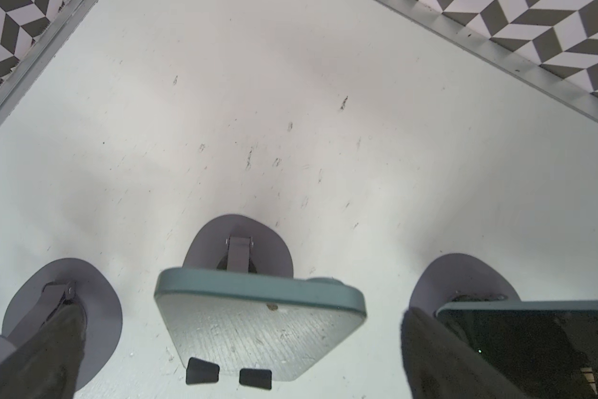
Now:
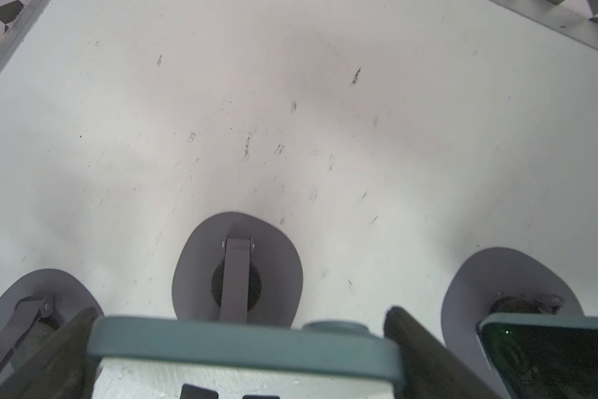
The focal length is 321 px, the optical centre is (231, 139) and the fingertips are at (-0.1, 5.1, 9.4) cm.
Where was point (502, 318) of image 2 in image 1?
[453, 306]
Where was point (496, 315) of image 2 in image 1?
[449, 304]
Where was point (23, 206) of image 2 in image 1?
[50, 202]
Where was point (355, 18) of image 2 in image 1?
[344, 53]
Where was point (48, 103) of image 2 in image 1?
[74, 112]
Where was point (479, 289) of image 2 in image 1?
[441, 288]
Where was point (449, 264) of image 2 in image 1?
[416, 266]
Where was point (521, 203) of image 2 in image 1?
[477, 217]
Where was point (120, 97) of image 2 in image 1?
[139, 110]
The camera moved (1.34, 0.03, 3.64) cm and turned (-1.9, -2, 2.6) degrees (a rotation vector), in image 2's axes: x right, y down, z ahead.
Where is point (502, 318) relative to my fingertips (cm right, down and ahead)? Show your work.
Match in image 1: (453, 306)
Lens distortion: small, but non-square pixels can throw off triangulation
Depth by eye ≈ 15.5 cm
Right of the camera ≈ 13.1 cm
Down from the camera ≈ 8.1 cm
Offset = (right, down, depth) - fingertips = (13.1, 8.1, 15.5) - (-0.1, 5.1, 9.4) = (13.2, 3.0, 6.1) cm
Between the fingers? no
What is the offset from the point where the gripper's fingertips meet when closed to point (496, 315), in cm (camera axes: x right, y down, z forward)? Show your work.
Match in image 1: (449, 304)
Lens distortion: small, but non-square pixels can throw off triangulation
Depth by eye ≈ 15.9 cm
Right of the camera ≈ 13.1 cm
Down from the camera ≈ 8.1 cm
Offset = (right, down, depth) - fingertips = (13.1, 8.1, 15.9) - (-0.1, 5.1, 9.4) = (13.2, 3.0, 6.5) cm
Between the fingers? no
